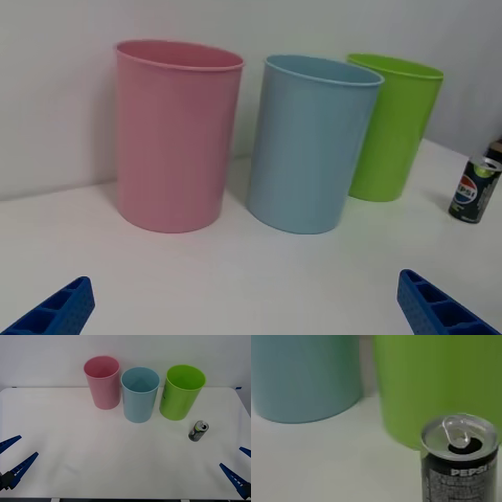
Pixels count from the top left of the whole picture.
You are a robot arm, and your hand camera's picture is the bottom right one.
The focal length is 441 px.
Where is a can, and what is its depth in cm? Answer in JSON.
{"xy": [457, 489], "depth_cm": 28.8}
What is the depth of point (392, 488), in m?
0.406
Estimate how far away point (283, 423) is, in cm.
52.8
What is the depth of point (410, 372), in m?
0.406
